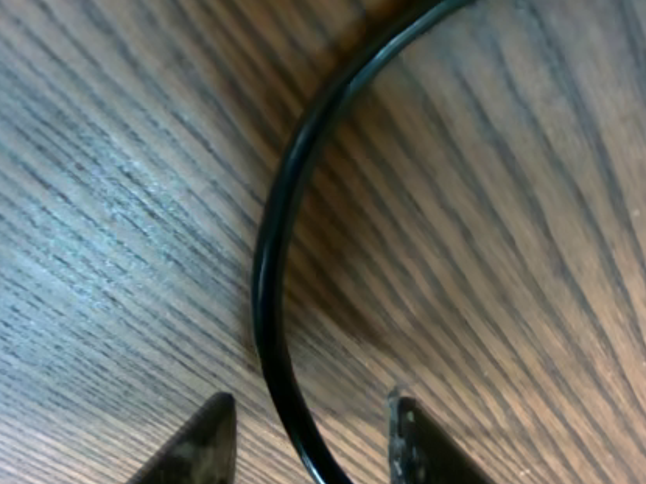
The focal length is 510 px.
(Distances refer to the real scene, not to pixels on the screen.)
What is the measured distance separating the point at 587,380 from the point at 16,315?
118mm

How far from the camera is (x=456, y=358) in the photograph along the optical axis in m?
0.105

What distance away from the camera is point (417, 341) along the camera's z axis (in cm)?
10.1

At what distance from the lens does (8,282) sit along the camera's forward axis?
0.292ft

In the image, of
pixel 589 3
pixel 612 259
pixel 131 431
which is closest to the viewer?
pixel 589 3

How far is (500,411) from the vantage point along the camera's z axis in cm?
11.5

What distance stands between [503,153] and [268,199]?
0.037 metres

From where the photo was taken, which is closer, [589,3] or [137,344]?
[589,3]

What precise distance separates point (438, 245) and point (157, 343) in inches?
2.24

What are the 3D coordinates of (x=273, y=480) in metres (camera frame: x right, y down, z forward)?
(-0.013, 0.060, 0.128)

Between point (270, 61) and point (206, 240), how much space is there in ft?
0.105

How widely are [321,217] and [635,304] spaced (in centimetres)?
6.5

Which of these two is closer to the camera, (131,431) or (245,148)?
(245,148)

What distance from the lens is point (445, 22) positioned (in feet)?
0.221

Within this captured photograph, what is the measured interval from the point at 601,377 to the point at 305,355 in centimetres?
6.5

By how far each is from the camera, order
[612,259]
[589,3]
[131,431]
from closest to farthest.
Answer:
[589,3], [612,259], [131,431]

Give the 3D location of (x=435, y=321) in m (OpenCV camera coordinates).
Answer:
(0.022, 0.015, 0.098)

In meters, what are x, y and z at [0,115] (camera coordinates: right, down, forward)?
(-0.046, -0.018, 0.072)

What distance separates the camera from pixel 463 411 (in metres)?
0.115

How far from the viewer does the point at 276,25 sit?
2.62 inches

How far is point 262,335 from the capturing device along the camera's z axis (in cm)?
9.3

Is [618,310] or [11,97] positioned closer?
[11,97]

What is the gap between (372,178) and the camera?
0.263 feet
